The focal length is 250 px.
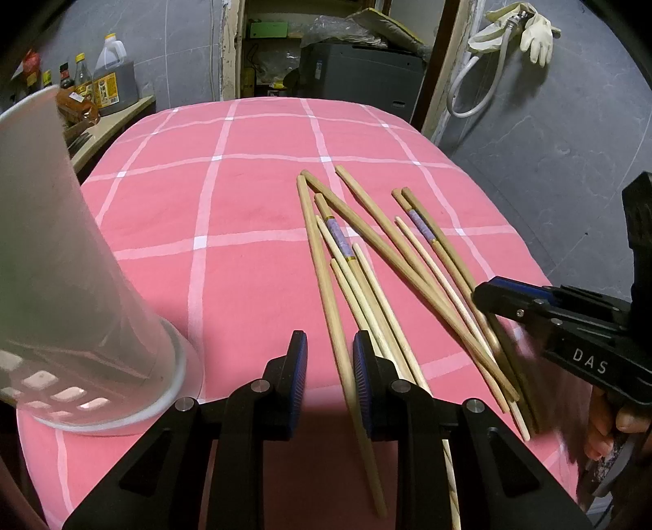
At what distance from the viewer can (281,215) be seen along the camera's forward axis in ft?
0.57

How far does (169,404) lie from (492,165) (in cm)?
94.8

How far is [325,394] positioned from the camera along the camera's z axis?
0.362 feet

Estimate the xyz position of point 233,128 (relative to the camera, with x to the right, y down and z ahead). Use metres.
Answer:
(-0.108, -0.168, 0.237)

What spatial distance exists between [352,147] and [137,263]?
23.5 centimetres

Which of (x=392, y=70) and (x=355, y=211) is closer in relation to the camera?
(x=355, y=211)

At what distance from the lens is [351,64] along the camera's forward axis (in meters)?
0.78

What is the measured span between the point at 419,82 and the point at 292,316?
1308 mm

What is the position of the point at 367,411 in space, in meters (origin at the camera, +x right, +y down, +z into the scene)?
(0.013, 0.045, 0.074)

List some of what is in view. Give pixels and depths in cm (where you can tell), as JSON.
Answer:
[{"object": "pink checked counter", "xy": [228, 285], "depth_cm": 13.7}, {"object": "white holder", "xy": [61, 265]}]

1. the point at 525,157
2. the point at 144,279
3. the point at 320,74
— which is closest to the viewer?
the point at 144,279

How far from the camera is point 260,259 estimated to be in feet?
0.49

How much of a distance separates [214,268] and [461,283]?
165 mm

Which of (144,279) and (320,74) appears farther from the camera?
(320,74)

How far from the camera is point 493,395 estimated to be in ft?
0.37

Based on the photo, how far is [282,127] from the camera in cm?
25.2

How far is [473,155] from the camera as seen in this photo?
0.73 metres

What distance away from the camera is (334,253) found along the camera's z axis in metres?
0.16
